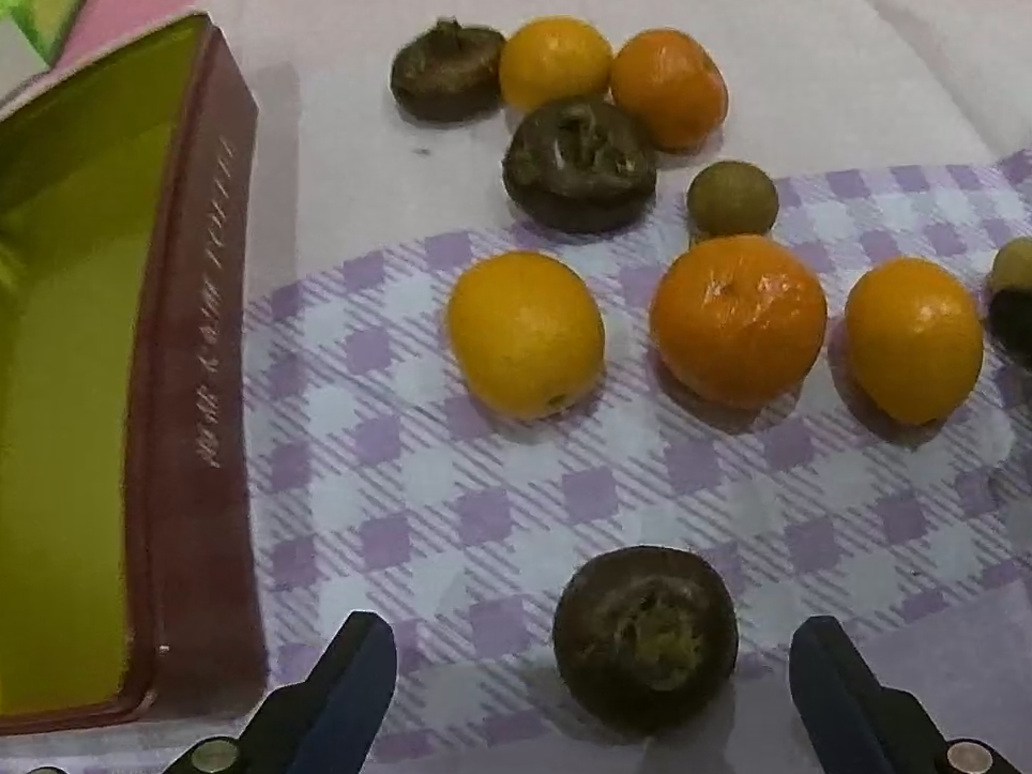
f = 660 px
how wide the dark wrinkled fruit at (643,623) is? 1.5 inches
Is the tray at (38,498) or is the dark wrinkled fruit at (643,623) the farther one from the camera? the tray
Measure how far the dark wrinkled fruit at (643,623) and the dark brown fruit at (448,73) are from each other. 7.5 inches
